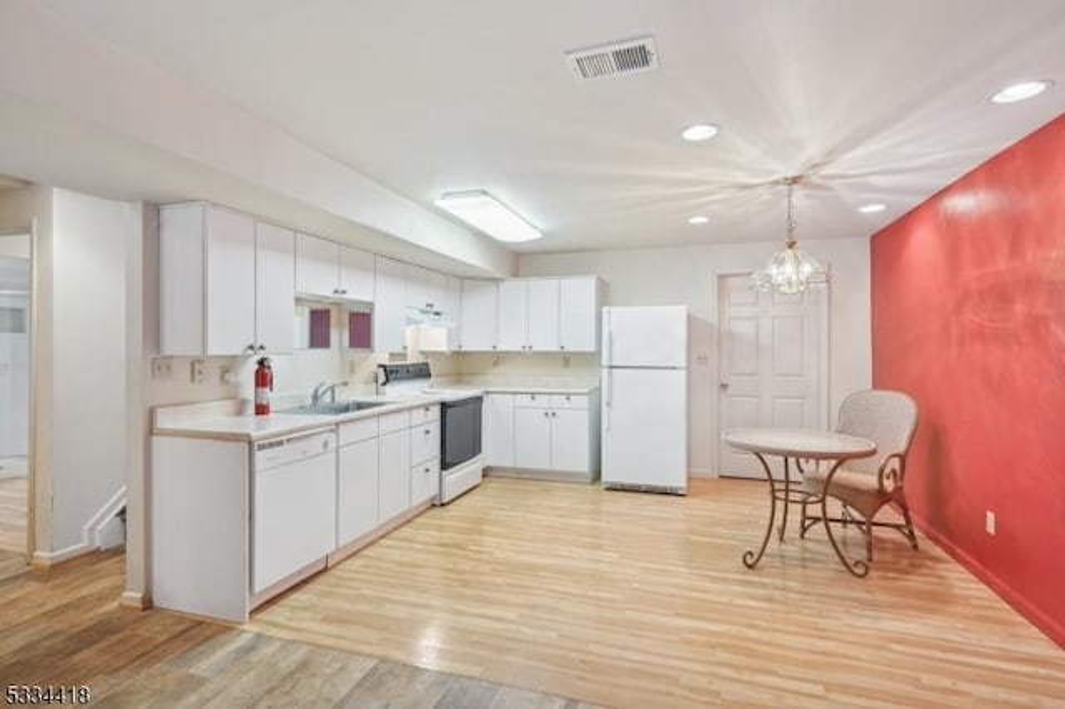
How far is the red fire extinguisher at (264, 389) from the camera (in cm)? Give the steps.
Endpoints: (263, 356), (263, 415)
Real size ≈ 35.5 cm
Size in pixels = 415 - 356 = 59 px
Focal length ≈ 530 px
Depth = focal length × real size / size in pixels = 530 × 35.5 / 59 = 318.9 cm
